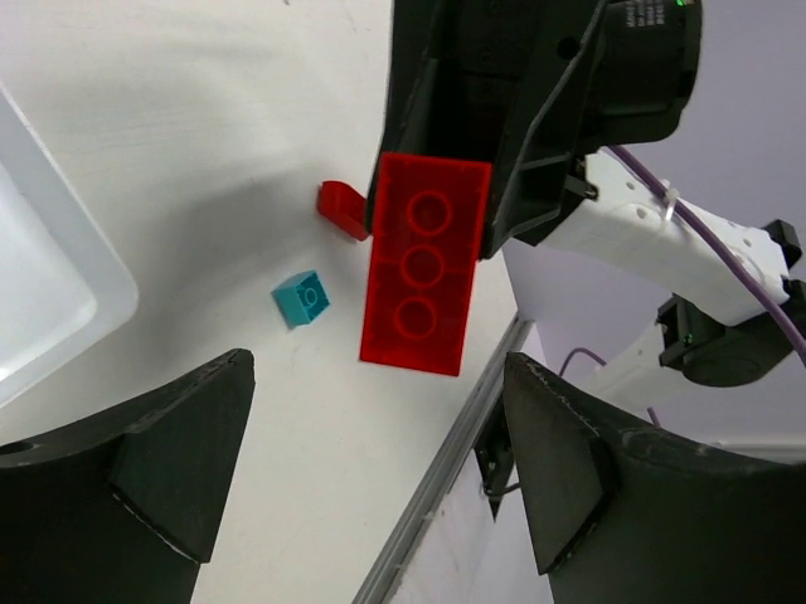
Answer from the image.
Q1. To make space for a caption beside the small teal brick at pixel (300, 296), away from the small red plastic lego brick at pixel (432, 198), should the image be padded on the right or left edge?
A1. Left.

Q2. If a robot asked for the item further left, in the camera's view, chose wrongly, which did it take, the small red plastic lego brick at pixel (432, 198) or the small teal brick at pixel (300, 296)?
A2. The small red plastic lego brick.

